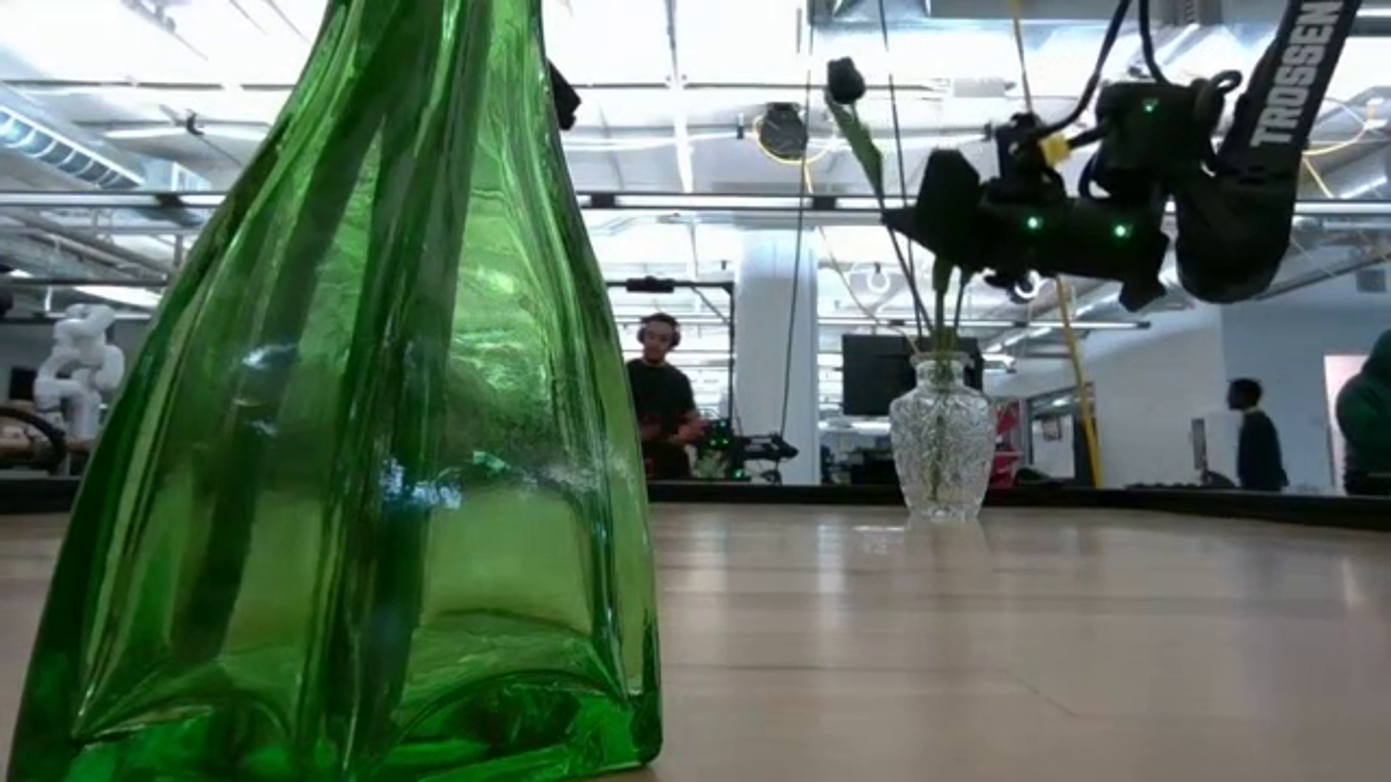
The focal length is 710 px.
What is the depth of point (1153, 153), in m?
0.472
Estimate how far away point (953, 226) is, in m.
0.503
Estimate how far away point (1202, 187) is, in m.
0.440
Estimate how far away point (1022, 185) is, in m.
0.523
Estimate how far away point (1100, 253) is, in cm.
48.7
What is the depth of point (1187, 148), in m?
0.476
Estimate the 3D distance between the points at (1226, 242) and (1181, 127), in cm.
9.5
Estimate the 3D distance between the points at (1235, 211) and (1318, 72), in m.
0.098
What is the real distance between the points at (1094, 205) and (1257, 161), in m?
0.091
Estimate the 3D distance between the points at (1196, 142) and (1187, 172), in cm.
4.2
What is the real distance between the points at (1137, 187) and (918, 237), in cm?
14.9
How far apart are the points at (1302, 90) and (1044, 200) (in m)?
0.151
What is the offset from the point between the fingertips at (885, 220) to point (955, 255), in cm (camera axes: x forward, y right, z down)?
-3.7, 4.8, 3.8
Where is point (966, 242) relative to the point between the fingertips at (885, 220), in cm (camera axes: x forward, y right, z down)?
-7.1, 4.4, 3.4
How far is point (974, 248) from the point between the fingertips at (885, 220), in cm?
10.1
